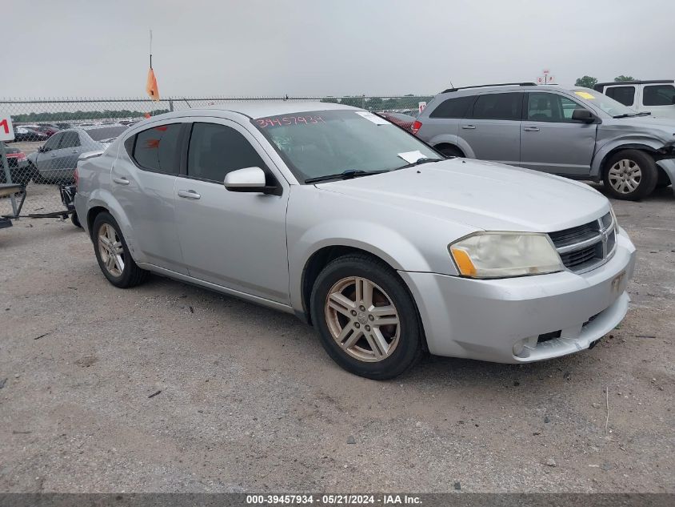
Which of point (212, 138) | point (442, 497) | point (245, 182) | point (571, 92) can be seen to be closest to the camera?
point (442, 497)

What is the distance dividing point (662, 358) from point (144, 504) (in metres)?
3.02

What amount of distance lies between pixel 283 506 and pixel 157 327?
7.83 feet

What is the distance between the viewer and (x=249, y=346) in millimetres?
4075

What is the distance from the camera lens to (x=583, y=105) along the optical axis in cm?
894

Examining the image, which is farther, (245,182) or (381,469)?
(245,182)

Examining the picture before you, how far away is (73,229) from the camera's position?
340 inches

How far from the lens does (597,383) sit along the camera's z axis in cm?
331

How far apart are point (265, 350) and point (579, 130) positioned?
6.90m

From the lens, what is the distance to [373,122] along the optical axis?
4.64 m

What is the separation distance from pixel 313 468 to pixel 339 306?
1.04 meters

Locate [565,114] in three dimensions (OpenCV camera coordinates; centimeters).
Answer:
(351, -213, 901)

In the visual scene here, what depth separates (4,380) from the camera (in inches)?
147

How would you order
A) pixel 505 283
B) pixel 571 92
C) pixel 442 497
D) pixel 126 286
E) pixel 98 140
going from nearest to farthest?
pixel 442 497 → pixel 505 283 → pixel 126 286 → pixel 571 92 → pixel 98 140

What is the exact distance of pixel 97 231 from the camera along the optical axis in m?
5.49

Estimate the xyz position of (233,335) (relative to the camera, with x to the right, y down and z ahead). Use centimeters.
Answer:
(-76, 60, 428)

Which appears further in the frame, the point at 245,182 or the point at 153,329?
the point at 153,329

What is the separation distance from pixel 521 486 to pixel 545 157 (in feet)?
24.7

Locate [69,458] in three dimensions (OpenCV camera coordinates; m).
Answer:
(-1.31, 1.00, 2.85)

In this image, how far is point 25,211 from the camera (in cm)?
1061

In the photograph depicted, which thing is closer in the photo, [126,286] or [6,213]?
[126,286]

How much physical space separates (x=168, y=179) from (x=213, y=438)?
2.24m

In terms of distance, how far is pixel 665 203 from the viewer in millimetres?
8512
